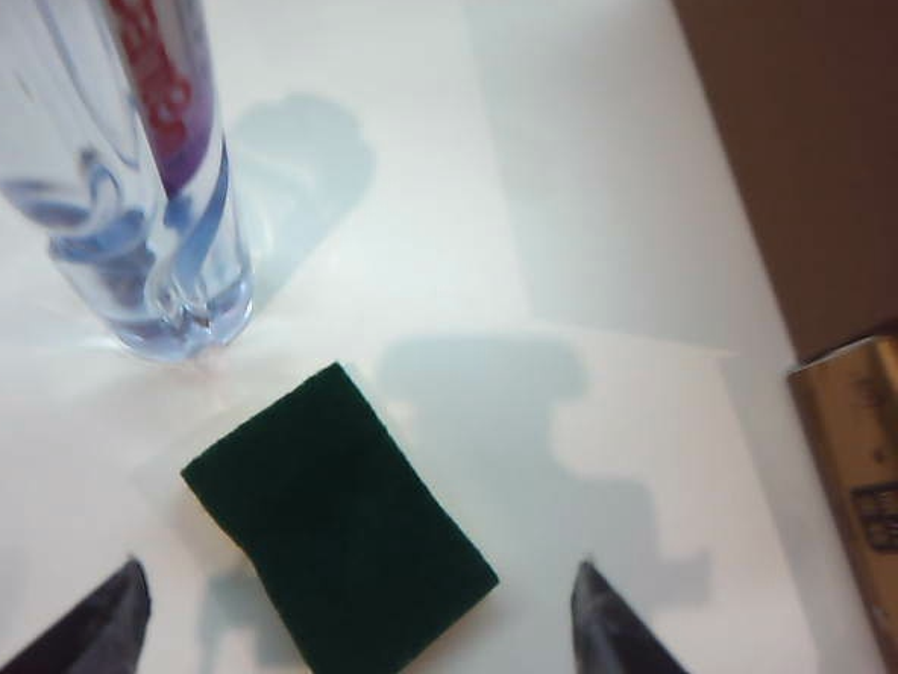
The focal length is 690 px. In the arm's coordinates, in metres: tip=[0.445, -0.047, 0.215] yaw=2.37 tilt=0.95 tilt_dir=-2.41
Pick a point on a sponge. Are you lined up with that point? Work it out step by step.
Sponge: pixel (340, 519)
Going straight down, the gripper lands at: (347, 616)
Offset right in the image ~ -0.005 m
Offset up in the image ~ 0.031 m
Image right, in the arm's axes = (cos(yaw), sin(yaw)) = (cos(2.37), sin(2.37)) = (-0.717, 0.697)
Image up, in the arm's axes = (-sin(yaw), cos(yaw)) = (-0.697, -0.717)
Move = offset right * image right + offset up * image up = -0.005 * (-0.717, 0.697) + 0.031 * (-0.697, -0.717) = (-0.018, -0.026) m
New position = tip + move = (0.445, -0.047) + (-0.018, -0.026) = (0.427, -0.073) m
Length of the move = sqrt((-0.018)**2 + (-0.026)**2) = 0.032 m
Lined up (within 0.02 m)? 0.032 >= 0.02, so no
